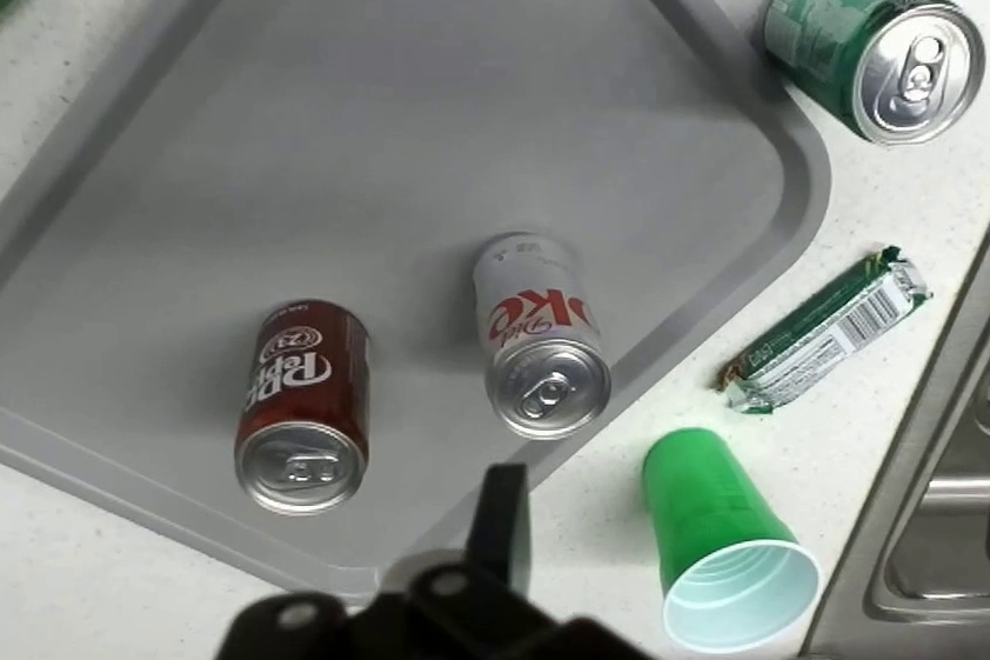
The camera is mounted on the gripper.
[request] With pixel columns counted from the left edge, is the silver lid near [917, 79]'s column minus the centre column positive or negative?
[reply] Positive
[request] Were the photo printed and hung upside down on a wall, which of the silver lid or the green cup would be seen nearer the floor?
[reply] The silver lid
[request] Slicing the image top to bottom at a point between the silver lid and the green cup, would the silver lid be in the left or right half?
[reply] Right
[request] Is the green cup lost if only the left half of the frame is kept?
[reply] Yes
